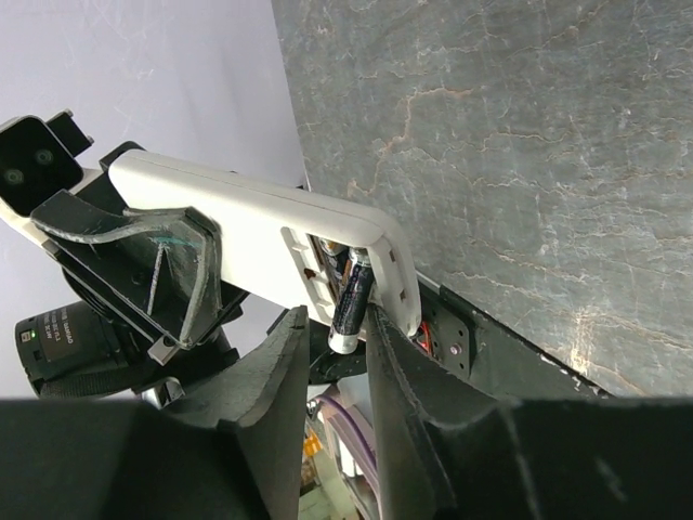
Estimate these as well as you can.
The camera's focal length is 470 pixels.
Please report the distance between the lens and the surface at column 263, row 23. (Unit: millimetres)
approximately 620 mm
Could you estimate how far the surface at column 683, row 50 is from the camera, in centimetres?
approximately 20.1 cm
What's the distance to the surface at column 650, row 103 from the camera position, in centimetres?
approximately 22.1 cm
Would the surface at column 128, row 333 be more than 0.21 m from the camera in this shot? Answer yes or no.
yes
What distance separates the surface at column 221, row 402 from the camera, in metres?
approximately 0.074 m
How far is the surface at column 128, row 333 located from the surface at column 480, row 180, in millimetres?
approximately 265 mm
